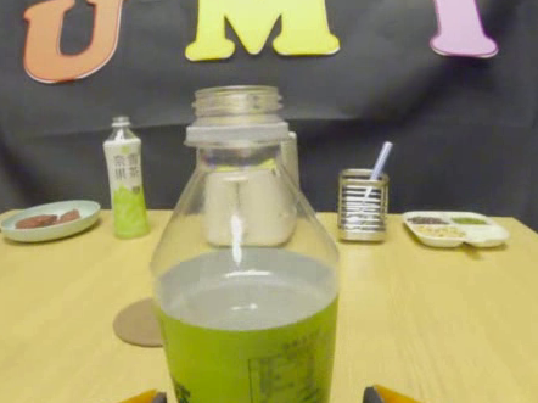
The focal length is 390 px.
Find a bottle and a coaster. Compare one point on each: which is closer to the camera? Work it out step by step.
Bottle: pixel (244, 264), depth ≈ 10.8 cm
Coaster: pixel (136, 325), depth ≈ 31.9 cm
Compare the depths: 10.8 < 31.9
Closer: bottle
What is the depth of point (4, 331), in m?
0.296
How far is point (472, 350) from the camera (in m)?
0.267
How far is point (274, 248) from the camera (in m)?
0.110
